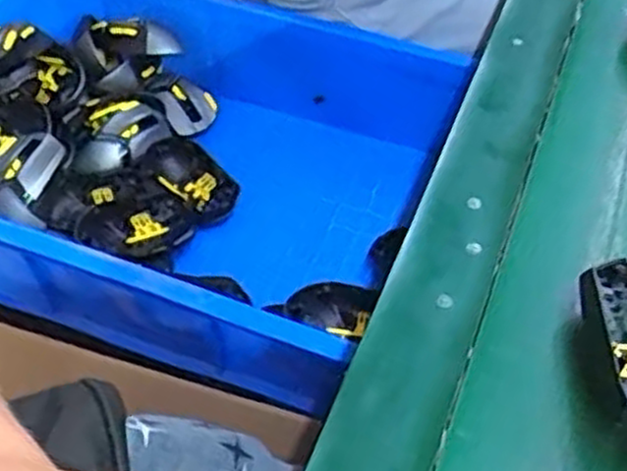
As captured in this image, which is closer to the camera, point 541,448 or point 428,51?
point 541,448

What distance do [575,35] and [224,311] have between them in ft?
1.116

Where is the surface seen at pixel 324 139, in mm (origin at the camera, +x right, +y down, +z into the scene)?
(14, -118, 948)

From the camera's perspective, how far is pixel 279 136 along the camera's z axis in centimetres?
95.6

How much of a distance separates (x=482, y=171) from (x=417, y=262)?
0.077 m

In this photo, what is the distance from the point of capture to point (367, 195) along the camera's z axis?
0.882m

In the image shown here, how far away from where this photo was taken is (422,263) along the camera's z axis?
1.291 feet

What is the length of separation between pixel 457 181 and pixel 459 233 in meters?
0.038

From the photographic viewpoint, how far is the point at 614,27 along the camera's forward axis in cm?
52.7

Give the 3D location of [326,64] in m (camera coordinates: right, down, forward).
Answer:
(0.016, -0.200, 0.901)

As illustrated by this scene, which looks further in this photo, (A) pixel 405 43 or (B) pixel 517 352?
(A) pixel 405 43

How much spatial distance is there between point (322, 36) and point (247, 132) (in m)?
0.159

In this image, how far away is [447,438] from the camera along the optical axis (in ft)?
1.124

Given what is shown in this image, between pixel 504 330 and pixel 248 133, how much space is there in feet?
2.082

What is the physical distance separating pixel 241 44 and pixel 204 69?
0.214 ft

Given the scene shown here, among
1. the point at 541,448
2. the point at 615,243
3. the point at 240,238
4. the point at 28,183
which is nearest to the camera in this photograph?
the point at 541,448

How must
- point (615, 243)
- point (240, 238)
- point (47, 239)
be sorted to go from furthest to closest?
point (240, 238) > point (47, 239) > point (615, 243)

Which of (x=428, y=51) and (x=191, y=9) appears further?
(x=191, y=9)

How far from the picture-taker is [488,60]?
0.504 meters

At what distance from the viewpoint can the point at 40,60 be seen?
2.874 ft

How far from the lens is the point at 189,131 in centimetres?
92.0

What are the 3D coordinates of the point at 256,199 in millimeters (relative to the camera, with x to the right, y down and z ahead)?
(-65, -42, 897)

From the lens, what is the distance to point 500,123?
46.1 cm
